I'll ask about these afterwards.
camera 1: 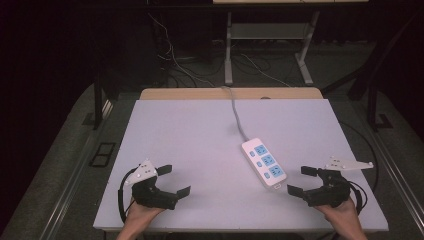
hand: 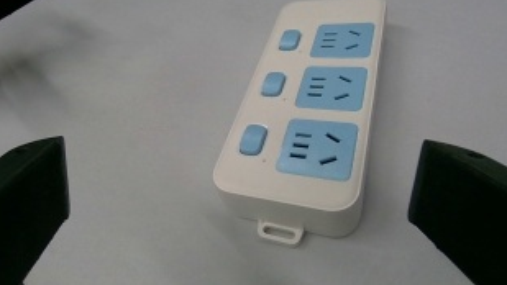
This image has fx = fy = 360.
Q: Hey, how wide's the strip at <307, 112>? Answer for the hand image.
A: 7.0 centimetres
